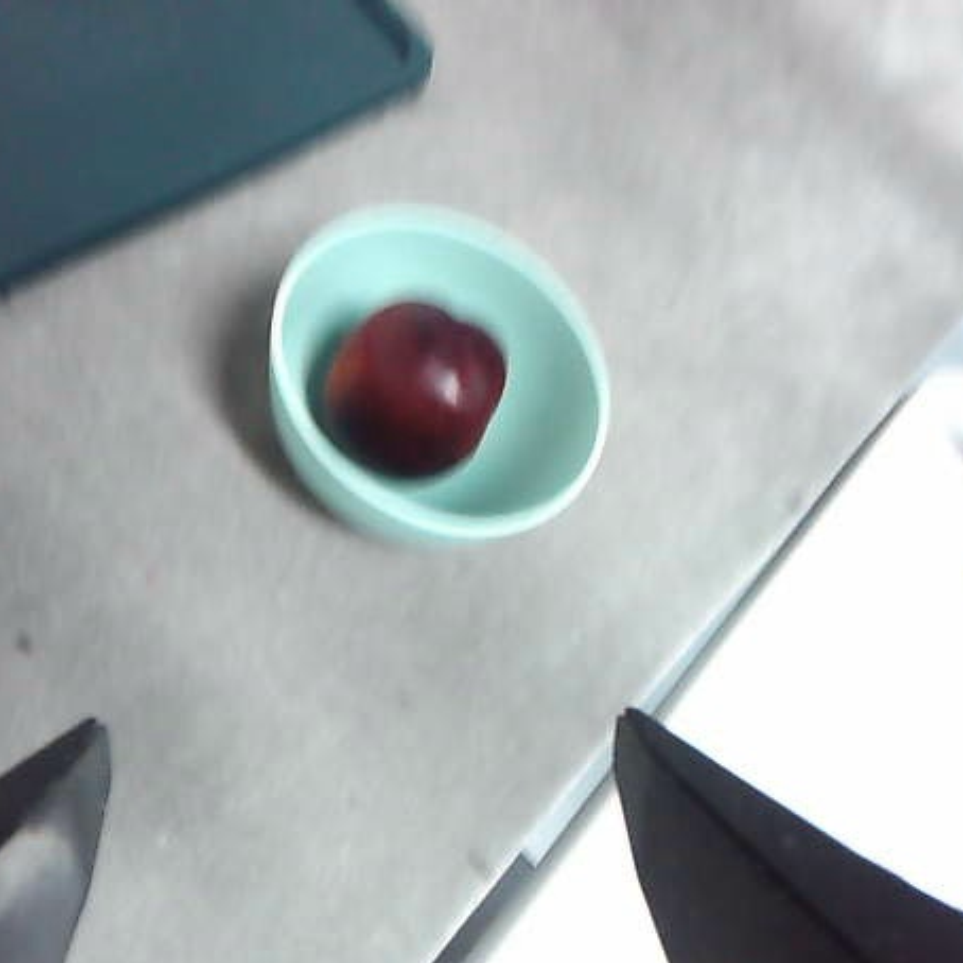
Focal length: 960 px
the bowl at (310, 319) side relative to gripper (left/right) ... left
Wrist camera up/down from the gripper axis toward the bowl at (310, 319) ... up
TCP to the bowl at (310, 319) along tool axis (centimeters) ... 25
